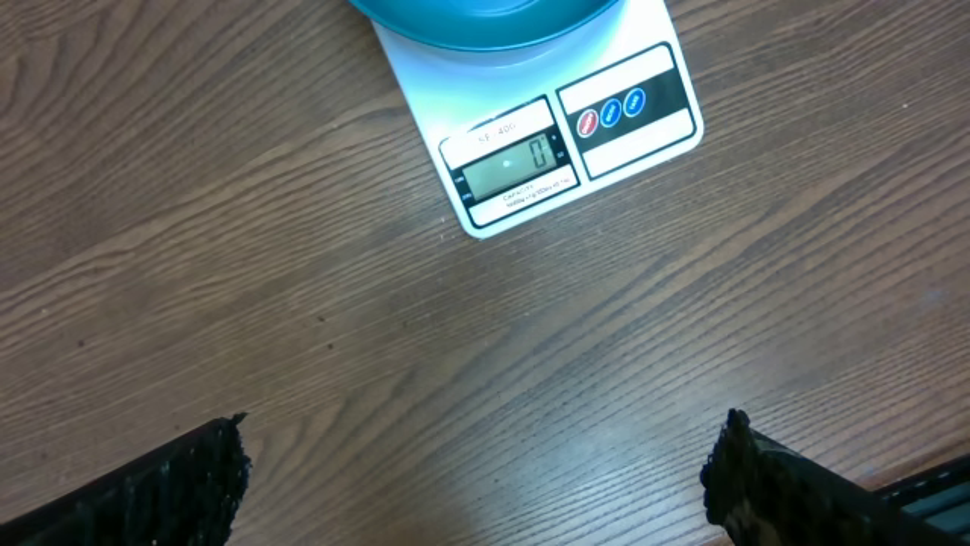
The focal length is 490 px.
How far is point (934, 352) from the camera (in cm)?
31.1
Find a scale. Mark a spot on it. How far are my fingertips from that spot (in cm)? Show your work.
Where the fingertips would meet: pixel (481, 448), depth ~ 9.5 cm
Scale: pixel (553, 116), depth ~ 28.1 cm
Ahead = object depth - fingertip depth = 28.1 - 9.5 = 18.6 cm
Right of the fingertips ~ 3.9 cm
Down from the fingertips ~ -12.4 cm
Total distance = sqrt(ahead**2 + right**2 + down**2) = sqrt(18.6**2 + 3.9**2 + (-12.4)**2) = 22.7 cm
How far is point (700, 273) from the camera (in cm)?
30.9
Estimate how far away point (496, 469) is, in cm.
33.0
